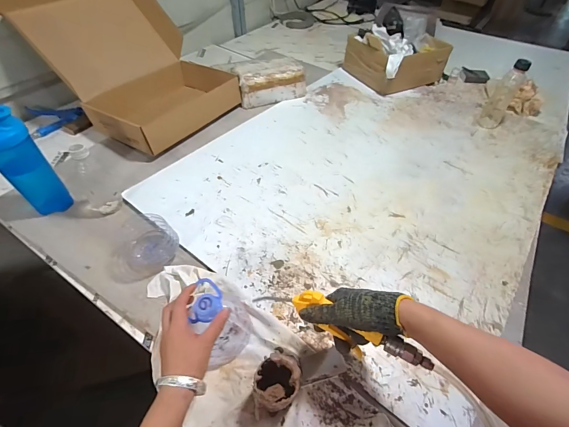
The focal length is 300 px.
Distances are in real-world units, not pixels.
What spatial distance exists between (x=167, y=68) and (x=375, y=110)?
0.72 meters

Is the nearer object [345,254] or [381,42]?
[345,254]

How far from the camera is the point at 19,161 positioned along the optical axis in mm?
633

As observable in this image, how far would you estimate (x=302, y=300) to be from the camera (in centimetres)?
44.1

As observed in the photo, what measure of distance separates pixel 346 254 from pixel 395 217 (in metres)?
0.17

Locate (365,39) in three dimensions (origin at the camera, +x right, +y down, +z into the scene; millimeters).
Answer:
(300, -636, 1115)

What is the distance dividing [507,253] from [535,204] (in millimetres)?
208

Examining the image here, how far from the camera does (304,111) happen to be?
103.2 cm

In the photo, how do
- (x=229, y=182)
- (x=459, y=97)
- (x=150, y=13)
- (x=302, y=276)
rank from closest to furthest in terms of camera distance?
1. (x=302, y=276)
2. (x=229, y=182)
3. (x=150, y=13)
4. (x=459, y=97)

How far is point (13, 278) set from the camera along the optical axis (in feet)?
3.83

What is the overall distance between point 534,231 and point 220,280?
71.4 cm

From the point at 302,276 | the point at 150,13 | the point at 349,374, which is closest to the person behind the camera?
the point at 349,374

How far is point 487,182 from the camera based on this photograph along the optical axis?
793 mm

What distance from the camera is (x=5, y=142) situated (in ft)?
1.95

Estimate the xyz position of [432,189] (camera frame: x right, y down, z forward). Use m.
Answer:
(0.391, -0.063, 0.774)

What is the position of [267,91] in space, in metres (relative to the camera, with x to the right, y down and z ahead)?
(-0.052, -0.403, 1.024)

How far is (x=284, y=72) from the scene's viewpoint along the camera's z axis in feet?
3.29

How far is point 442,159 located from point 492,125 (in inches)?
11.17

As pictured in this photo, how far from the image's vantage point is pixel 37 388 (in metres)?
1.24

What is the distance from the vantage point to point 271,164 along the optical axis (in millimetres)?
837

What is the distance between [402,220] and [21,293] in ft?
4.57

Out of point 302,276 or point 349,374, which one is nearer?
point 349,374

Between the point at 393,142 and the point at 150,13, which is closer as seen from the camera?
the point at 393,142
